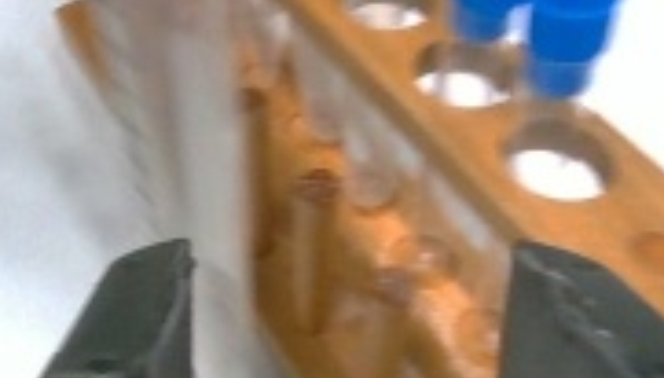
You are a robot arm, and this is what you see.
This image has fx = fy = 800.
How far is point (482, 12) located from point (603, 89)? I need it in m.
Approx. 0.173 m.

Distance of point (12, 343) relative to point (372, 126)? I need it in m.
Approx. 0.121 m.

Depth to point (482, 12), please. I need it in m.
Approx. 0.154 m.

